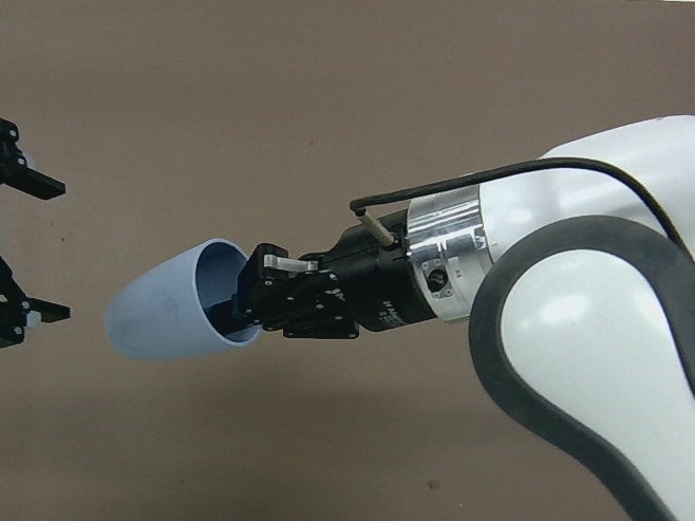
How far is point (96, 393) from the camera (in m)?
0.845
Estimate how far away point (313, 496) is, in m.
0.839
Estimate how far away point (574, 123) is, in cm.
87.6
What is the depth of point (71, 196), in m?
0.870
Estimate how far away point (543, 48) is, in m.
0.884
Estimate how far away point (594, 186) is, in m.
0.383
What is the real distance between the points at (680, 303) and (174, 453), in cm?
64.7
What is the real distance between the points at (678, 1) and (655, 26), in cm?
4.3
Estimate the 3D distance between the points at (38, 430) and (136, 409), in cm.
11.7
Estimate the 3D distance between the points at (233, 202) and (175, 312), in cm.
40.4
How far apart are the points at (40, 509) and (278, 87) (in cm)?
57.6
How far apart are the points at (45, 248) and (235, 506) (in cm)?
37.8
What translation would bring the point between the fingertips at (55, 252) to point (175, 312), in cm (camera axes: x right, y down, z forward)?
9.1, 4.4, -2.7
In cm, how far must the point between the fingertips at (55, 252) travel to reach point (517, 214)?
31.9
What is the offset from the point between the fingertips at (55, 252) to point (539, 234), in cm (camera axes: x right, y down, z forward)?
28.4, 1.1, -19.3
